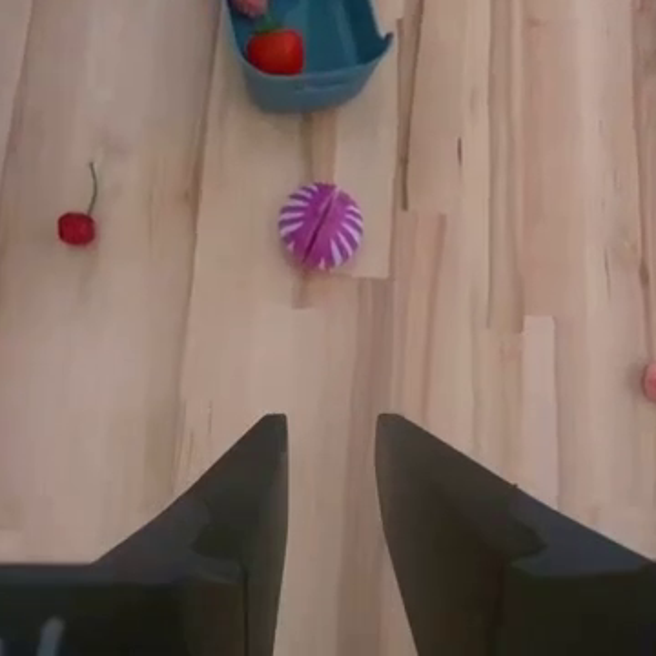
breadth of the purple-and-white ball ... 0.053 m
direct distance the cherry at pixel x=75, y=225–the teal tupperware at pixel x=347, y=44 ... 0.239 m
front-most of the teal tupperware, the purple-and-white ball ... the purple-and-white ball
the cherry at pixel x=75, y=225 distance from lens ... 0.386 m
